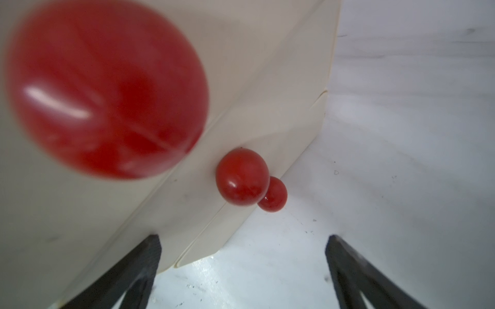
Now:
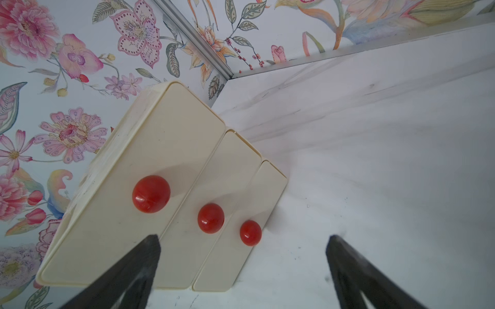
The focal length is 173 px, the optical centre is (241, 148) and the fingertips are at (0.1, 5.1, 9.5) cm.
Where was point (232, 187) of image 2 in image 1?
[276, 126]
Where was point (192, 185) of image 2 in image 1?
[229, 104]
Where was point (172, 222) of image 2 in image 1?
[169, 178]
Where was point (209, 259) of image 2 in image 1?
[207, 226]
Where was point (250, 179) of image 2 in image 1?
[300, 115]
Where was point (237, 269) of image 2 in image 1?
[233, 230]
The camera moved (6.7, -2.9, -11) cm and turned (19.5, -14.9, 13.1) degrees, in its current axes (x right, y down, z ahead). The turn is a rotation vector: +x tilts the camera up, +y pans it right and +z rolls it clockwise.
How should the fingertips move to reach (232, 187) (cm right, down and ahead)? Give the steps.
Same point in image 1: (276, 126)
Lens distortion: small
Without the rotation = (276, 126) rotated by (-19.5, 14.9, -13.1) degrees = (327, 172)
Parallax in x = 327 − 232 = 95 px
Pixels from centre = 327 − 241 = 86 px
Depth = (focal length × move right − pixels from centre × move ahead) / parallax = (173 × 6.7 − 86 × (-11)) / 95 = (1159.1 − (-946)) / 95 = 2105.1 / 95 = 22.2 cm
Right of the camera ≈ -1.1 cm
Down from the camera ≈ 4.7 cm
Offset = (right, down, depth) − fingertips = (-1.1, 4.7, 22.2) − (0.1, 5.1, 9.5) = (-1.2, -0.4, 12.7) cm
Between the fingers? no
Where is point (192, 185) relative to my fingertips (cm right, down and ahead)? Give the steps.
Same point in image 1: (229, 104)
Lens distortion: small
Without the rotation = (229, 104) rotated by (-19.5, 14.9, -13.1) degrees = (271, 162)
Parallax in x = 271 − 192 = 79 px
Pixels from centre = 271 − 241 = 30 px
Depth = (focal length × move right − pixels from centre × move ahead) / parallax = (173 × 6.7 − 30 × (-11)) / 79 = (1159.1 − (-330)) / 79 = 1489.1 / 79 = 18.8 cm
Right of the camera ≈ -5.4 cm
Down from the camera ≈ 3.8 cm
Offset = (right, down, depth) − fingertips = (-5.4, 3.8, 18.8) − (0.1, 5.1, 9.5) = (-5.5, -1.3, 9.3) cm
Between the fingers? no
